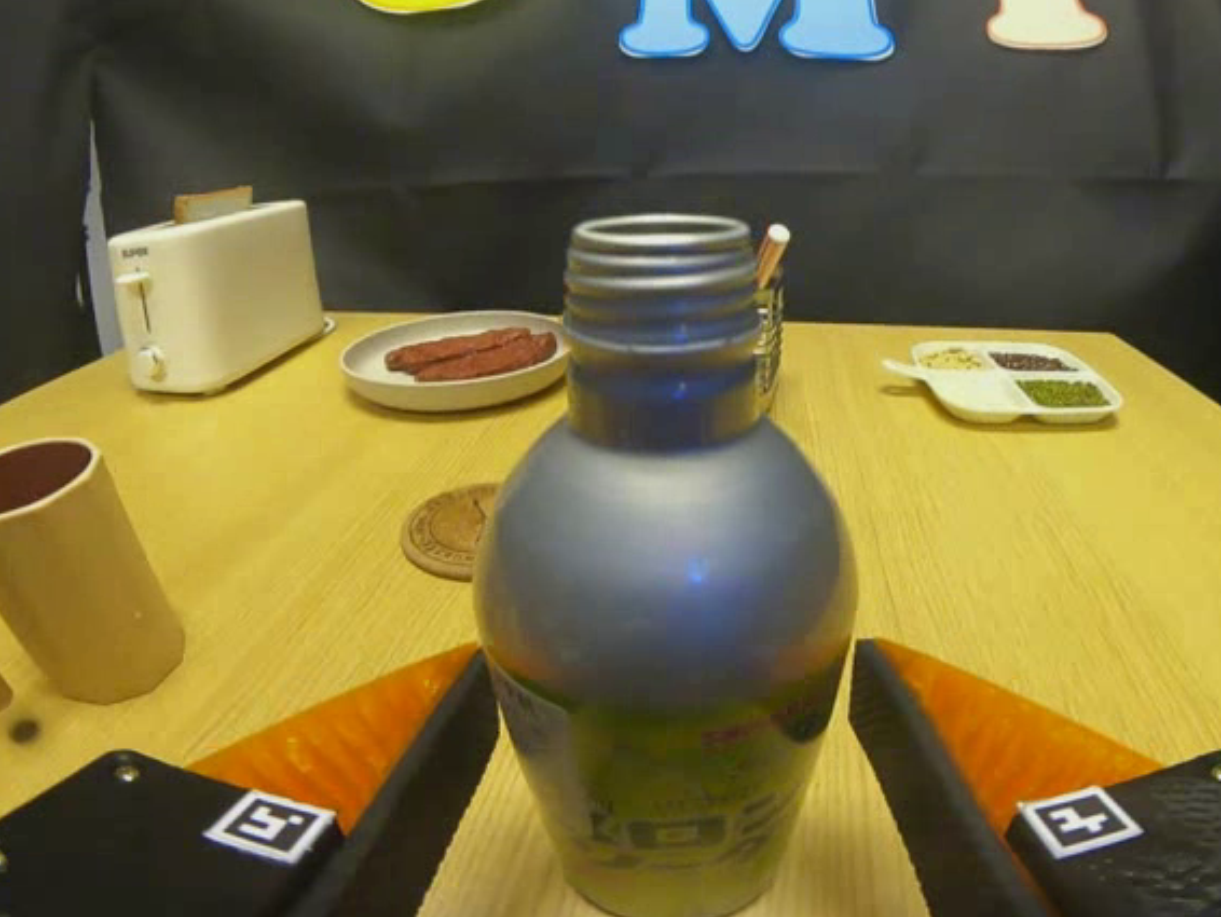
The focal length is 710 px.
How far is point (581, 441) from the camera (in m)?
0.101
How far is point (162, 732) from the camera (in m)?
0.168
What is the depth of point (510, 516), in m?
0.100
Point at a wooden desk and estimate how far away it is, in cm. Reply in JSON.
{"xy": [1185, 590], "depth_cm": 24.0}
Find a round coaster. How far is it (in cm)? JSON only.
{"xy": [445, 531], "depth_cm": 30.9}
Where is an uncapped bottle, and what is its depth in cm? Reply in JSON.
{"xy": [667, 590], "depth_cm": 8.8}
